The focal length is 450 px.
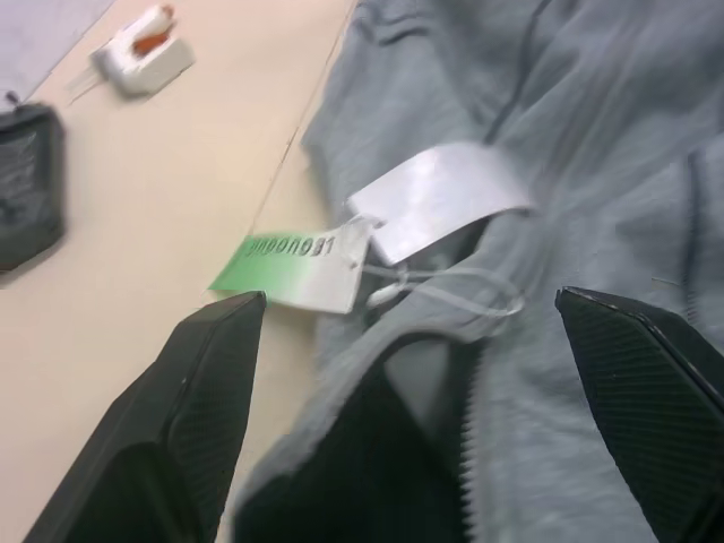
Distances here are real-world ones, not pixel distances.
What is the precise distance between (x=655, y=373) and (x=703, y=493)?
1.7 cm

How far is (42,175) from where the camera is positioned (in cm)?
34.6

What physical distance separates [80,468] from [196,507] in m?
0.017

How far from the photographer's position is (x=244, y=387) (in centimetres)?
8.6

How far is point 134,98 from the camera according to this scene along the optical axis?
0.444 metres

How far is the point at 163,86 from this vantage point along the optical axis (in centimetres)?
43.9

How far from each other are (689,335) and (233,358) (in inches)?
2.98

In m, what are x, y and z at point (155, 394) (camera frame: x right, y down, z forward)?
(-0.029, 0.017, 0.062)

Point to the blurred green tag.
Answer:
(290, 268)

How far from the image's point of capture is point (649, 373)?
0.070m

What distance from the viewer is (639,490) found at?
0.073 meters

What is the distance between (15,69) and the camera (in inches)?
17.53

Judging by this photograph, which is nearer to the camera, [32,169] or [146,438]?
[146,438]

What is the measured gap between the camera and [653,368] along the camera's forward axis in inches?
2.74

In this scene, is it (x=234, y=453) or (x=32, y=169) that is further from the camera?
(x=32, y=169)

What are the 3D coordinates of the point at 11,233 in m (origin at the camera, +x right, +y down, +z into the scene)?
(-0.250, -0.029, 0.313)

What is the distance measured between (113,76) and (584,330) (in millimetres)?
504
